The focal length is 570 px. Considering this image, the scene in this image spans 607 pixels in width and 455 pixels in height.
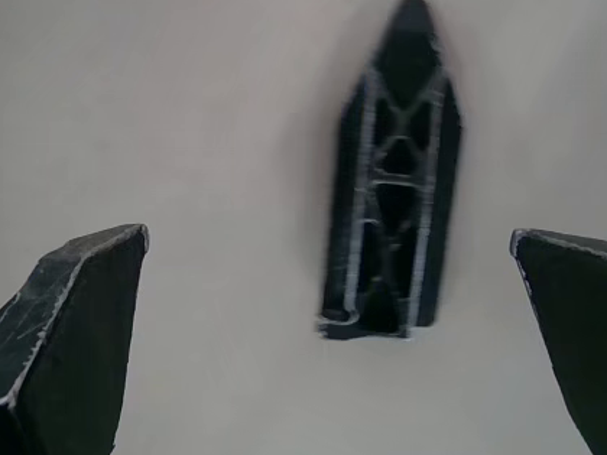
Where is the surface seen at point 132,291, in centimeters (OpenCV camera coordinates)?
(-2.9, 1.1, 9.7)

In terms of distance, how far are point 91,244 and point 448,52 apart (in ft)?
0.283

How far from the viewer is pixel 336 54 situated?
129 mm

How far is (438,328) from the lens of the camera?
0.142 metres

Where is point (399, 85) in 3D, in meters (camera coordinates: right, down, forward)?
(0.021, -0.031, 0.121)

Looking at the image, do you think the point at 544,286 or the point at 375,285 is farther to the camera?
the point at 375,285

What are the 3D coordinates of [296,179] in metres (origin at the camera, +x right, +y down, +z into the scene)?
(-0.002, -0.012, 0.142)

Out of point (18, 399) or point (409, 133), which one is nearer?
point (18, 399)

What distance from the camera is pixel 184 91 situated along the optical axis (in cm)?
14.1

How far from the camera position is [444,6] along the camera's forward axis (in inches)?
4.71

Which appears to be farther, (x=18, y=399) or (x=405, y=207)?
(x=405, y=207)

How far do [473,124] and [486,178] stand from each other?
0.51 inches

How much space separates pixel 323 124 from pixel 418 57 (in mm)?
29

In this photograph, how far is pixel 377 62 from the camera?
122 millimetres

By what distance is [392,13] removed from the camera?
0.404 feet

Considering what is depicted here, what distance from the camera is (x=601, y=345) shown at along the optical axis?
8.1cm

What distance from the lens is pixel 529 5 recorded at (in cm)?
11.5

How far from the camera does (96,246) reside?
7.9 cm

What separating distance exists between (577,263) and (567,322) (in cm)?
1.0

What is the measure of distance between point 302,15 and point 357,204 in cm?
4.6

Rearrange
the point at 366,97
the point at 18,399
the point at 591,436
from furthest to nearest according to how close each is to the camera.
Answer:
the point at 366,97 > the point at 591,436 > the point at 18,399

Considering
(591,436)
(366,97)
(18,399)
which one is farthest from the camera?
(366,97)

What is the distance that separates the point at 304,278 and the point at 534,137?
0.217ft
